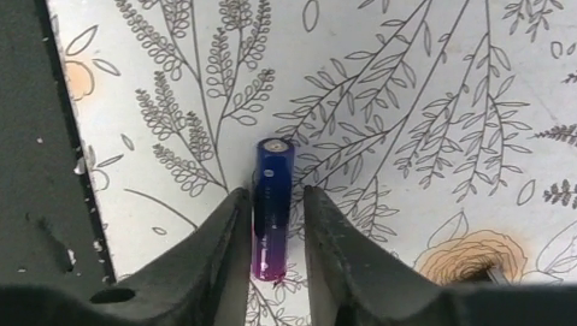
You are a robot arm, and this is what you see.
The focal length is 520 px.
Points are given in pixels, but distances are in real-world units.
Operator: How much is the distance from the spot at (127, 149) to the spot at (242, 65)? Answer in a sentence.
Robot: The spot at (242, 65) lies at a distance from the spot at (127, 149) of about 0.039 m.
Operator: How much is the distance from the spot at (237, 225) to the spot at (460, 189)? Answer in a sentence.
Robot: The spot at (460, 189) lies at a distance from the spot at (237, 225) of about 0.076 m.
Operator: How much is the distance from the spot at (112, 11) to the spot at (355, 134)? Answer in a sentence.
Robot: The spot at (355, 134) lies at a distance from the spot at (112, 11) of about 0.071 m.
